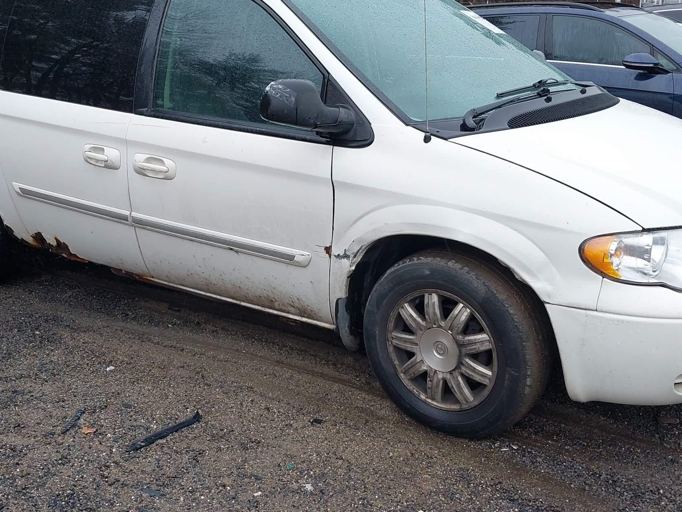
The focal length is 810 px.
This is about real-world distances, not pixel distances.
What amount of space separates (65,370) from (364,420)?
1548 mm

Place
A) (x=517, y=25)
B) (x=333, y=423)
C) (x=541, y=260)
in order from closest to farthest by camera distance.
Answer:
(x=541, y=260)
(x=333, y=423)
(x=517, y=25)

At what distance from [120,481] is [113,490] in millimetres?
62

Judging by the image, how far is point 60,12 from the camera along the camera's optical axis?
14.2 feet

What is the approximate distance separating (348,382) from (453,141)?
1.33 m

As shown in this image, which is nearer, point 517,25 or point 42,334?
point 42,334

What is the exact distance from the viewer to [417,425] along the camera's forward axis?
346cm

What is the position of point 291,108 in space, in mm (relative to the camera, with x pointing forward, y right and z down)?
(3186, -196, -586)

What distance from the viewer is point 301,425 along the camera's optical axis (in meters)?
3.48

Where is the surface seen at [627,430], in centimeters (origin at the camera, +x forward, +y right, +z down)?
(343, 119, 72)

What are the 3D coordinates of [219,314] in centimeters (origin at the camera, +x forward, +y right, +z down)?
(470, -71, 34)

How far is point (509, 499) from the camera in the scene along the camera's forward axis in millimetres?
2965

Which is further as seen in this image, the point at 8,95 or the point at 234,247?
the point at 8,95

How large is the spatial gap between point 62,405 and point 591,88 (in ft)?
9.90

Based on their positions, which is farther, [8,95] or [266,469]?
[8,95]

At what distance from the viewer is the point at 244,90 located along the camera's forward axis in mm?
3658

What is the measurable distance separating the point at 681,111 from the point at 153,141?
5.37m

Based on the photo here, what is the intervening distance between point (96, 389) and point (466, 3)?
2103 centimetres

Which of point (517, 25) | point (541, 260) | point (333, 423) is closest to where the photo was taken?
point (541, 260)

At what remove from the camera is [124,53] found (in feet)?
13.2

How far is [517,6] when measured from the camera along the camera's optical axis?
26.6 ft

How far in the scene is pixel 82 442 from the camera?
3362mm

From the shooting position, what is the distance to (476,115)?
134 inches
